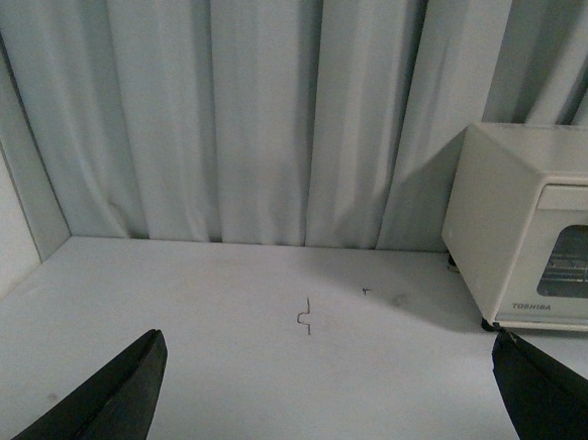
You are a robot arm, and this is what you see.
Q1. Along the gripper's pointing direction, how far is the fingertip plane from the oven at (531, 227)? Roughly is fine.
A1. Estimated 10 in.

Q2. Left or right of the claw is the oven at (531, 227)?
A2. For the oven at (531, 227), it's right.

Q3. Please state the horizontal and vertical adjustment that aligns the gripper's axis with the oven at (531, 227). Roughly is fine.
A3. Go 9 in to the right and 4 in down.

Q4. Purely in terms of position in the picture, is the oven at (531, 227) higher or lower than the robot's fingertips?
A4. In the picture, the oven at (531, 227) appears higher than the robot's fingertips.

